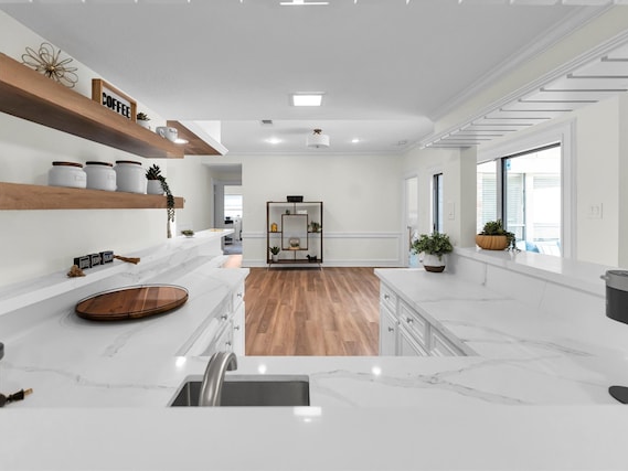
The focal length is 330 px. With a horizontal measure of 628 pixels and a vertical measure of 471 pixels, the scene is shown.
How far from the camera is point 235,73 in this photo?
197 cm

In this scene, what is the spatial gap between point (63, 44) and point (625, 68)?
95.1 inches

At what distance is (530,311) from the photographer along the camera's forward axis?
1.68 meters

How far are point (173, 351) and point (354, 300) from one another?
372 centimetres

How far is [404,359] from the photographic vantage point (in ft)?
3.52

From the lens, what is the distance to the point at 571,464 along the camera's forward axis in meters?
0.32

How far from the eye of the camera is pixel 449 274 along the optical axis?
8.66 ft

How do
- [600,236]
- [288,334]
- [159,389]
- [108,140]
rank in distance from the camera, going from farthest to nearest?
[288,334]
[600,236]
[108,140]
[159,389]

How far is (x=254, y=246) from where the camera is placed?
24.2 ft

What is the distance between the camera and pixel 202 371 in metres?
1.02

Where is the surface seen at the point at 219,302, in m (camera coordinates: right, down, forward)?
(-0.52, 0.37, 1.84)

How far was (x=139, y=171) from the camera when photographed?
6.49 feet

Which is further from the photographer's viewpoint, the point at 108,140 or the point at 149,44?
the point at 108,140

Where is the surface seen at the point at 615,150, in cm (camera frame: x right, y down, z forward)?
(207, -58, 226)

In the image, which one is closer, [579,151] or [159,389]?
[159,389]

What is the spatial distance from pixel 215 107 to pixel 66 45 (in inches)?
41.8

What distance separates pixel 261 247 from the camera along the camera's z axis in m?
7.36

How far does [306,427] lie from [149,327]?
1.31 meters

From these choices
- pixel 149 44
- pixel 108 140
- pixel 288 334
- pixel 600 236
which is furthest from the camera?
pixel 288 334

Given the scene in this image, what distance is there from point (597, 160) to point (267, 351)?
301cm

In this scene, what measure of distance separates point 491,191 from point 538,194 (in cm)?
52

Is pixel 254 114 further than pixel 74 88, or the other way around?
pixel 254 114

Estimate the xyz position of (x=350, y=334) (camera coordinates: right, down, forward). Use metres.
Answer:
(0.38, 1.03, 3.42)
